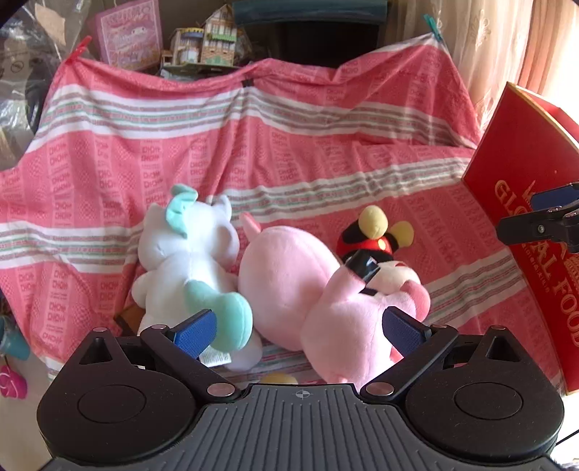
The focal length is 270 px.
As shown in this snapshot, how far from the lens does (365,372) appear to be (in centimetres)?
19.4

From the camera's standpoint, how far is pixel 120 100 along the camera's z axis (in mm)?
337

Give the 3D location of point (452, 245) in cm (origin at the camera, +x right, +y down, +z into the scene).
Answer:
(25.2, 0.2, 39.4)

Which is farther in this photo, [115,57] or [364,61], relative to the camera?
[115,57]

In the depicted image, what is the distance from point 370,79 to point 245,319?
1.828 ft

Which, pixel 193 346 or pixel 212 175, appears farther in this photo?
pixel 212 175

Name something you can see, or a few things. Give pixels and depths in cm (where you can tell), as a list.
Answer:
- pink plush (285, 279): 23.7 cm
- pink box (130, 32)
- curtain (507, 39)
- pink striped cloth (325, 152): 54.6 cm

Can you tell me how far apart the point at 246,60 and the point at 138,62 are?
1.220 ft

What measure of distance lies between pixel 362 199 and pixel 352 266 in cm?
27.1

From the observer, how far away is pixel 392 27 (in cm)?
45.8

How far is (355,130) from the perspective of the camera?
1.910 ft

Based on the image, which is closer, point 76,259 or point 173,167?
point 76,259

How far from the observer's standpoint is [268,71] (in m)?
0.484

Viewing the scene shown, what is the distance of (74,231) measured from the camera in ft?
1.127

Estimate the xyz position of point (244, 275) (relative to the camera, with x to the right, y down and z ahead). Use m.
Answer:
(-0.054, 0.030, 0.256)

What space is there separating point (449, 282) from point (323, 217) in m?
0.228

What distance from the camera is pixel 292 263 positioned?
241 millimetres

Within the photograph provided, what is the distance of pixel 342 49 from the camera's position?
536 millimetres
